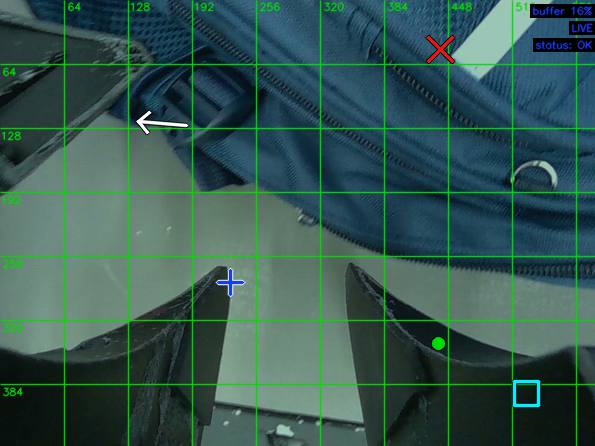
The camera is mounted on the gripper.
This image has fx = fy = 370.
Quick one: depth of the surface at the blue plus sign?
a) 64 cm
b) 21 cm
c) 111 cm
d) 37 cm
b)
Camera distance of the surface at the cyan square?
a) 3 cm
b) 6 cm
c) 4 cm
c)
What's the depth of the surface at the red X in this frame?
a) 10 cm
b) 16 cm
a)
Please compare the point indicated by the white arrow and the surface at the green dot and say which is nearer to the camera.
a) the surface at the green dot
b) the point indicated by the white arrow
a)
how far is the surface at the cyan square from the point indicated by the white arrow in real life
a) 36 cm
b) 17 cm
b)
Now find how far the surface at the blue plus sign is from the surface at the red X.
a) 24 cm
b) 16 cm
b)
